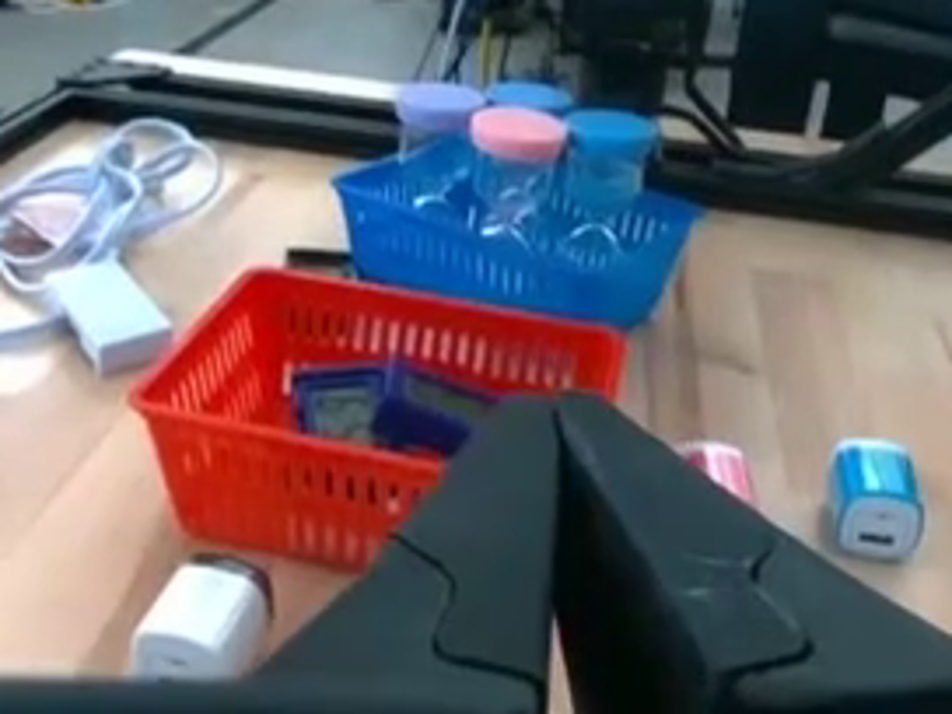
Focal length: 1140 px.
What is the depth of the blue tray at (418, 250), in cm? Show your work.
Real size: about 15.7 cm
Edge pixels: (346, 221), (672, 265)
Size in pixels = sqrt((672 - 346)^2 + (265 - 221)^2) = 329 px
Distance = focal length * real size / size in pixels = 1140 * 15.7 / 329 = 54.4 cm
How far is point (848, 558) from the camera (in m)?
0.412
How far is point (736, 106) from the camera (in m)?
1.069
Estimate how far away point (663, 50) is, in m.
0.676
